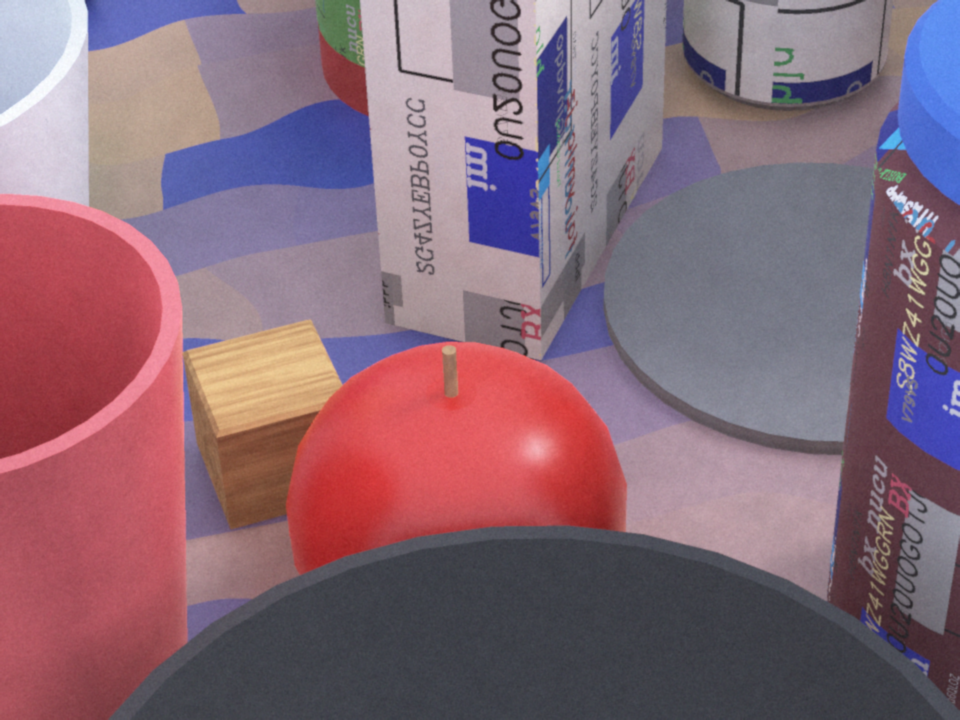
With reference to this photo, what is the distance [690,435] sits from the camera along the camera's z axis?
1.506 feet

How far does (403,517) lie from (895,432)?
0.09 meters

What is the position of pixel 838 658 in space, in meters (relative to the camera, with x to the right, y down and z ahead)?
(0.058, 0.048, 0.345)

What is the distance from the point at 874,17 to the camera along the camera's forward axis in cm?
53.5

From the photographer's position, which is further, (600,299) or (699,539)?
(600,299)

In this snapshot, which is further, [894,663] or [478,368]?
[478,368]

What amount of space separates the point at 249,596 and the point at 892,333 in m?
0.15

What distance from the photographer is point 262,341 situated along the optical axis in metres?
0.44

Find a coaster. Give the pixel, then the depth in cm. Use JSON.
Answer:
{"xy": [748, 301], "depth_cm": 48.6}

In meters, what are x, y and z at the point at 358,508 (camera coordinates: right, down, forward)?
(-0.021, 0.026, 0.376)

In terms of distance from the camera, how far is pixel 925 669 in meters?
0.38

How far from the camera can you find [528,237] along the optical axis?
45.6 cm

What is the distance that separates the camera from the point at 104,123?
554 millimetres

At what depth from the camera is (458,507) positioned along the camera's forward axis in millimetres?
372

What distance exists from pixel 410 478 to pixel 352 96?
0.657 feet

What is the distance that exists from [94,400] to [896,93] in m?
0.26

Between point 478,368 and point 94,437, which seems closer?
point 94,437

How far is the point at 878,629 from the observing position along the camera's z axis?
0.39m
